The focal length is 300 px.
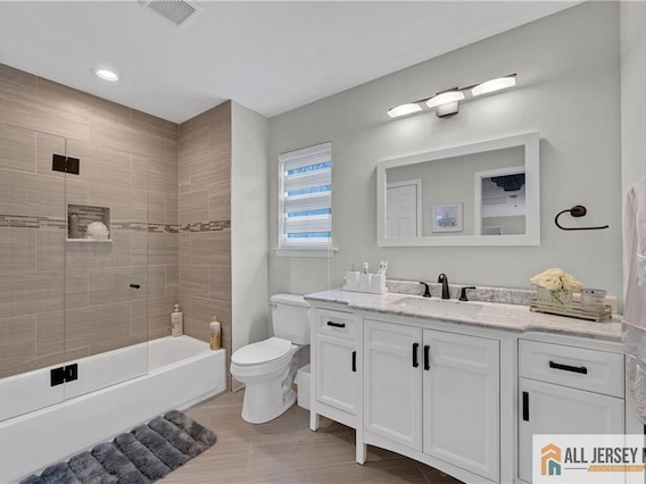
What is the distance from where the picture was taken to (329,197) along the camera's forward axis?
8.70ft

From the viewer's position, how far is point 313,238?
9.08 ft

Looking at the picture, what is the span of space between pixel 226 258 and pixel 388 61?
80.4 inches

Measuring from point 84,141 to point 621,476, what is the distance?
12.8ft

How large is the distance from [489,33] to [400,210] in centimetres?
121

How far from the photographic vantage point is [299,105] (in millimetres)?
2807

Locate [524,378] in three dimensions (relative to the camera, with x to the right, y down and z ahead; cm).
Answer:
(91, 62, 139)

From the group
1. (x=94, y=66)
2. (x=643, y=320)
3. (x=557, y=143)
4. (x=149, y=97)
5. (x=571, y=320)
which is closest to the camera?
(x=643, y=320)

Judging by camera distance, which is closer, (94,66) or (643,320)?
(643,320)

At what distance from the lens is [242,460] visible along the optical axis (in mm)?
1836

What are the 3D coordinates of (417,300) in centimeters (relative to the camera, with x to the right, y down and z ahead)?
(63, 39, 204)

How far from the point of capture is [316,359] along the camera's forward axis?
205 cm

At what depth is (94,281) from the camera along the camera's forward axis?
99.2 inches

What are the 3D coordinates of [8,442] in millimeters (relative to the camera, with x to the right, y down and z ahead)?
(-1720, 1096, 1593)

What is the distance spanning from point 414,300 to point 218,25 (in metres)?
2.12

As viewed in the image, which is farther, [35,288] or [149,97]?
[149,97]

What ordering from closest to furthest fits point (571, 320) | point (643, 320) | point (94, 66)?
1. point (643, 320)
2. point (571, 320)
3. point (94, 66)

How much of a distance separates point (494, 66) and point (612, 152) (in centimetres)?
83

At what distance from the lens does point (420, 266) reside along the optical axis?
2.18 metres

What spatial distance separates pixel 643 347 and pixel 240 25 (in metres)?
2.42

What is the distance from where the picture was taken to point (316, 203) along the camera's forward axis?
8.99 feet

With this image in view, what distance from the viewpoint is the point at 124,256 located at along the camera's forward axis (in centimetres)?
268

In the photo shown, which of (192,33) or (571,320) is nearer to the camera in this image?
(571,320)
